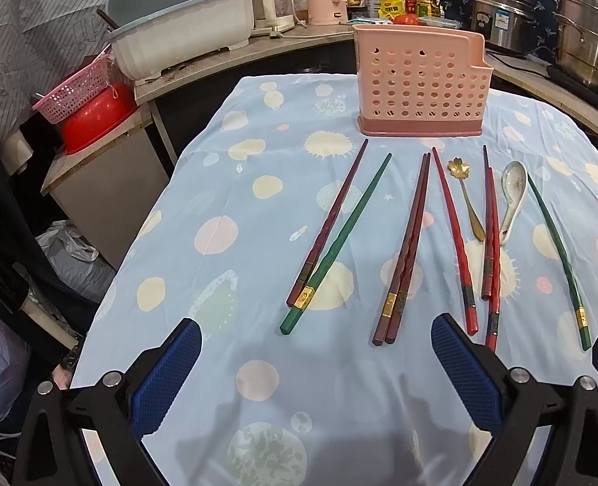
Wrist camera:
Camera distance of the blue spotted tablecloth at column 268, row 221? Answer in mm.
267 mm
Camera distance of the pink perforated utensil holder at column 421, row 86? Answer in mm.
284 mm
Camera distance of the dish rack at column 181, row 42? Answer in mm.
529 mm
